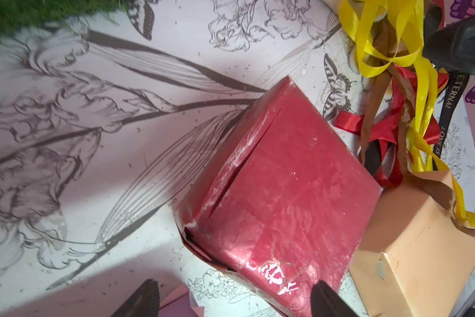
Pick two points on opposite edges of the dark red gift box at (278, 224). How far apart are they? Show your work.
Real size ≈ 13.3 cm
Edge pixels: (238, 280), (340, 139)
Apparent size = √((340 − 238)² + (280 − 139)²) = 174 px
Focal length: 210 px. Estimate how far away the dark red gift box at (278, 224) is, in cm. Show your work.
Distance from the camera = focal length × real size ÷ apparent size = 210 × 13.3 ÷ 174 = 16.1 cm
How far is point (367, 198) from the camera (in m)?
0.187
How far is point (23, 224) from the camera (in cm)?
15.4
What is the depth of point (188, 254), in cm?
19.9
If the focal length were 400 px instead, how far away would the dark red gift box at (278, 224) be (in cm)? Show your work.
Distance from the camera = focal length × real size ÷ apparent size = 400 × 13.3 ÷ 174 = 30.6 cm
